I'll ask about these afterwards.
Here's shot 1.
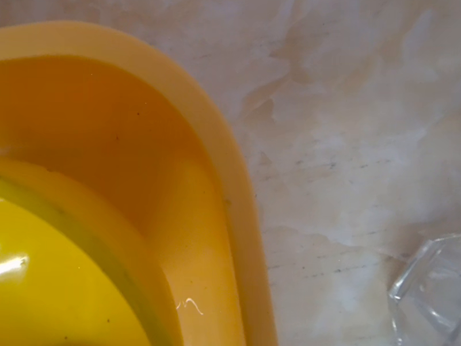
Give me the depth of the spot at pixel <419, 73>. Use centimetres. 16.4
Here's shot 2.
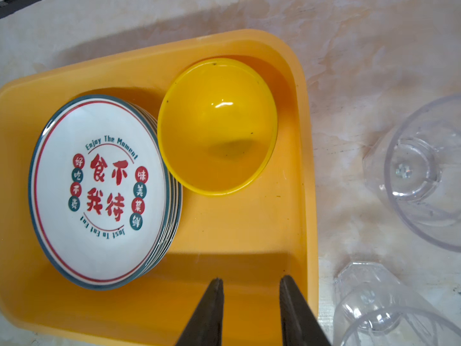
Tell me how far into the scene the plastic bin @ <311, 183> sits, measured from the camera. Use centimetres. 15.0
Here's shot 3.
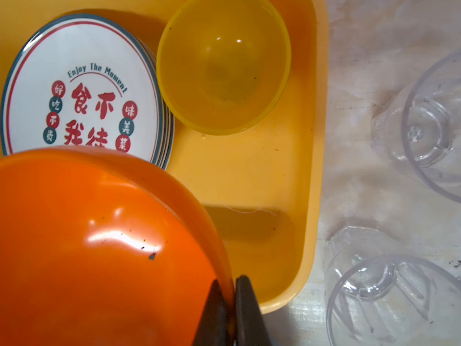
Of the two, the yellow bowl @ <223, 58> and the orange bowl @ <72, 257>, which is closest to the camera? orange bowl
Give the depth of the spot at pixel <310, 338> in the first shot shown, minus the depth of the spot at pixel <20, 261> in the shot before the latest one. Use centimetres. -11.4
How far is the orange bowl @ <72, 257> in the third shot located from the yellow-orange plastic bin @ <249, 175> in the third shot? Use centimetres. 16.3
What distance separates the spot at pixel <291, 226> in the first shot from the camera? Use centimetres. 16.9
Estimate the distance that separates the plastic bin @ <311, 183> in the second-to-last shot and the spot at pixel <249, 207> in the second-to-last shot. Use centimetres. 10.0
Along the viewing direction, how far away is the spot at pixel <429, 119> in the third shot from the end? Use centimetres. 16.5
